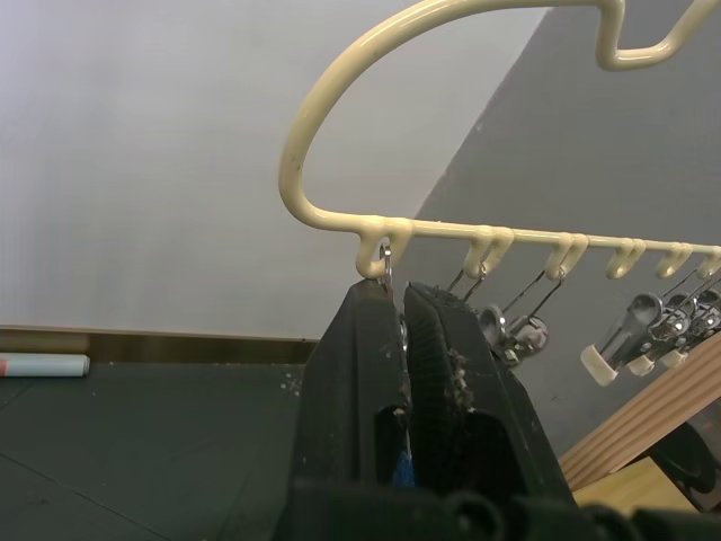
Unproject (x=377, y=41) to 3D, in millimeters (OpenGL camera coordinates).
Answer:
(3, 42, -80)

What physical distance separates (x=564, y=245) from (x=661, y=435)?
1.493 feet

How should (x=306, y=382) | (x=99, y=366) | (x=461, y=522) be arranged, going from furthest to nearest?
(x=99, y=366) → (x=306, y=382) → (x=461, y=522)

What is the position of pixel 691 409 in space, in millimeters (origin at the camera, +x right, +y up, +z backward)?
(352, -150, -462)

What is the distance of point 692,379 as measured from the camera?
0.46 m

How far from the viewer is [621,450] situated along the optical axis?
1.650ft

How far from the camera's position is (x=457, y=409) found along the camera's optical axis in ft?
0.21

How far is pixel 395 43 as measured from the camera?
8.2 cm

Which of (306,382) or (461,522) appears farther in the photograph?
(306,382)

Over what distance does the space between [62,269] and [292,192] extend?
861 mm

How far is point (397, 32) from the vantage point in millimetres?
81

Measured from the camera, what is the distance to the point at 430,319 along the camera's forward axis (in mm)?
80

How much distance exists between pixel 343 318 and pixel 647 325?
17.9cm

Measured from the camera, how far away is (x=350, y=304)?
0.266 ft

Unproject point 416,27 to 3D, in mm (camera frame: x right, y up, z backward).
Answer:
(10, 45, -82)

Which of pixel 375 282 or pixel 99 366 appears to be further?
pixel 99 366

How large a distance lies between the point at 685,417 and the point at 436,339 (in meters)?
0.54

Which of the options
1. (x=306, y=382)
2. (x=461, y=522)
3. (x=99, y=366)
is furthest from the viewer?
(x=99, y=366)

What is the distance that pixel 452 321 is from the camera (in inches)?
3.06

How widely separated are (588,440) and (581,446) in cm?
1.3

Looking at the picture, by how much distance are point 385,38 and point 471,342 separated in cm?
5.7

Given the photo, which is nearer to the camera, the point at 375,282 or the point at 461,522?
the point at 461,522

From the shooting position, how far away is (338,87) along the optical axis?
0.270 feet
